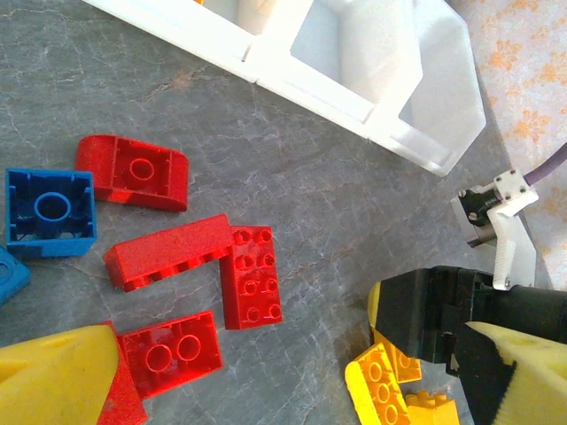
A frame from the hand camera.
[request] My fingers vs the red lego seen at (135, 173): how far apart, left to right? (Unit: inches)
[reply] left by 3.3 inches
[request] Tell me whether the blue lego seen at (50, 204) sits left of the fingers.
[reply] yep
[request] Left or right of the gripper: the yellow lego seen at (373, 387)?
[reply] right
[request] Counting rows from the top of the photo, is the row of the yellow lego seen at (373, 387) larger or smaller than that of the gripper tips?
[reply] larger
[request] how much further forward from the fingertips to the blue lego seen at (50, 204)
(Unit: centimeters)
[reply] approximately 6.6 centimeters
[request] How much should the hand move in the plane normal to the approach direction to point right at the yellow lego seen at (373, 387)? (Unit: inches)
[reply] right by 2.6 inches, down by 5.9 inches
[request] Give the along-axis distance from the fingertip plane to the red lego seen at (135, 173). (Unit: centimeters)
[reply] approximately 11.6 centimeters
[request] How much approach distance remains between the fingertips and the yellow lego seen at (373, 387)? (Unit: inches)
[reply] approximately 4.0 inches
